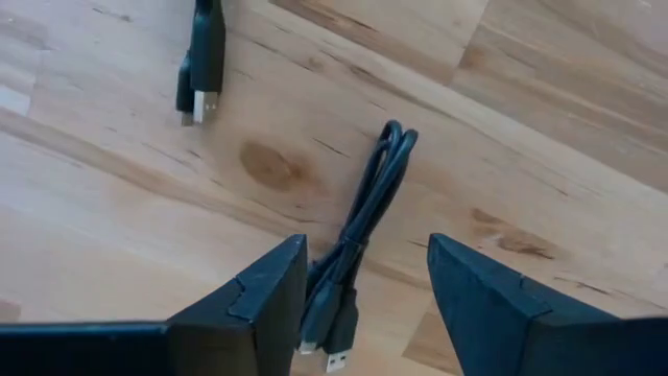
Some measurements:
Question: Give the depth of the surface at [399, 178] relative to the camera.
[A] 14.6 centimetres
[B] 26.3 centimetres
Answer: A

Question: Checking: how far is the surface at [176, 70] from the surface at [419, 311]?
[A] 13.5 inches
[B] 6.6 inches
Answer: B

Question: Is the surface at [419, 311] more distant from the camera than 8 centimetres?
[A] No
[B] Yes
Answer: B

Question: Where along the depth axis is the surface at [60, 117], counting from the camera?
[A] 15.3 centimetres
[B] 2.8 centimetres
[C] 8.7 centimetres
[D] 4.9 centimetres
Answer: A

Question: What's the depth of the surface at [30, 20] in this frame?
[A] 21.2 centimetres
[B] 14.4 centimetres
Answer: B

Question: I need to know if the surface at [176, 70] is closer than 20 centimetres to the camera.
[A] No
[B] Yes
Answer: B

